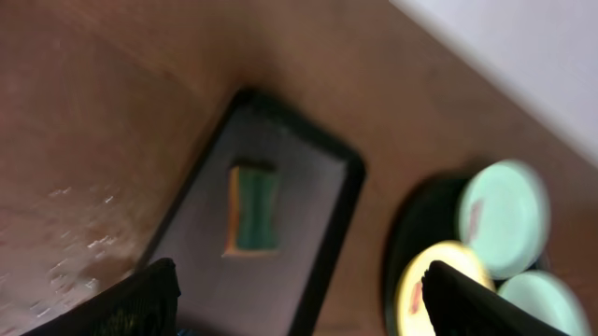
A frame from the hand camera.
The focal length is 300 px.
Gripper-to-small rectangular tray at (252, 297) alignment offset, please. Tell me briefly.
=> About 5cm to the left and 20cm down.
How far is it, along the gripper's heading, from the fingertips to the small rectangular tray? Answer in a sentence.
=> I'd say 16cm.
